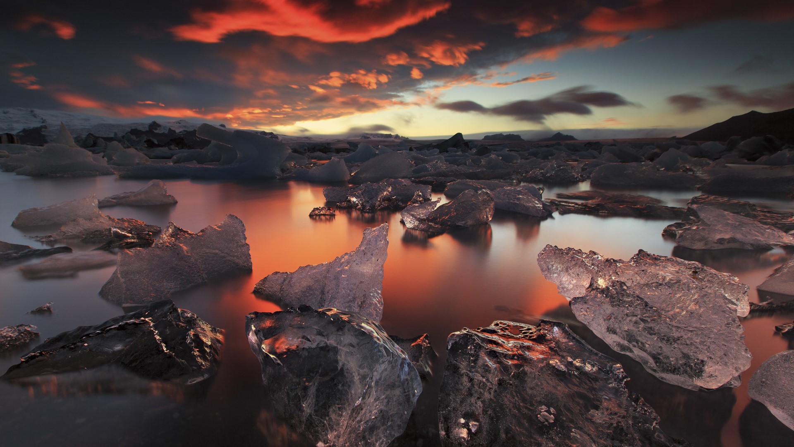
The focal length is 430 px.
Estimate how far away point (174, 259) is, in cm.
213.4
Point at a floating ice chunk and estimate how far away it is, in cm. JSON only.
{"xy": [658, 312], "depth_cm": 149.8}
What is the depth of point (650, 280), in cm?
158.5
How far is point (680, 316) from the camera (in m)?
1.462
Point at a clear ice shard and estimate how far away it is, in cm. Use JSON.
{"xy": [538, 392], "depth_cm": 120.0}
